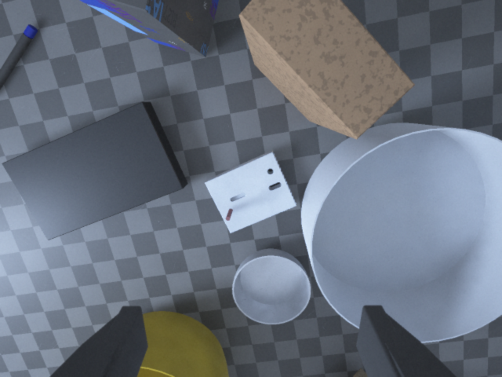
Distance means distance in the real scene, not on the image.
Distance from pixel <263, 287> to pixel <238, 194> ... 5 inches
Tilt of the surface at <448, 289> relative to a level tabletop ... 90°
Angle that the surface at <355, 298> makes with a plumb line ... 0°
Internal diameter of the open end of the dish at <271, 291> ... 4 inches
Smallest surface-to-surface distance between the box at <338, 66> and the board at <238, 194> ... 2 inches
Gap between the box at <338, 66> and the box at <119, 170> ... 5 inches
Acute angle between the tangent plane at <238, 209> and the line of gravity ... 90°
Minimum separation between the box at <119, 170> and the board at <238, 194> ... 1 inch
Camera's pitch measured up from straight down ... 16°
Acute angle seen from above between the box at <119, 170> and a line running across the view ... 22°
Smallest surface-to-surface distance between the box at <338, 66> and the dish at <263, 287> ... 6 inches
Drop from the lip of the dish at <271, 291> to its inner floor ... 1 inch
